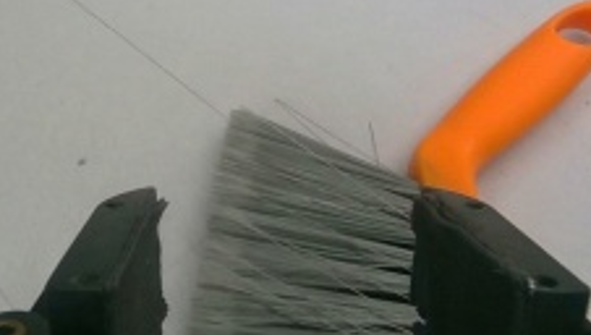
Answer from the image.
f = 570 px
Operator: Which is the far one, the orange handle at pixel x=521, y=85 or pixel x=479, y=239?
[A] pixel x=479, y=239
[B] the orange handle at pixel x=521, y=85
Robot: B
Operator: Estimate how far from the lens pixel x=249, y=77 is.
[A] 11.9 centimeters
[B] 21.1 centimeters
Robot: B
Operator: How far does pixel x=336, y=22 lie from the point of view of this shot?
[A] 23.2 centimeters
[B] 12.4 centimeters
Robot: A
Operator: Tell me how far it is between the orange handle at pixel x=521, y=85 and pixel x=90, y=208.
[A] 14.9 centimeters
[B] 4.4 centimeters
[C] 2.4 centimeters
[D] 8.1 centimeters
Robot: A
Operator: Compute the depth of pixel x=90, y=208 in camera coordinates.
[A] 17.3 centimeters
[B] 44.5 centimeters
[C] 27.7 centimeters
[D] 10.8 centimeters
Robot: A
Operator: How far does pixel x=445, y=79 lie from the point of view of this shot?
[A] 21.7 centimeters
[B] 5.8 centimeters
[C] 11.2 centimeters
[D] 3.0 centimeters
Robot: A
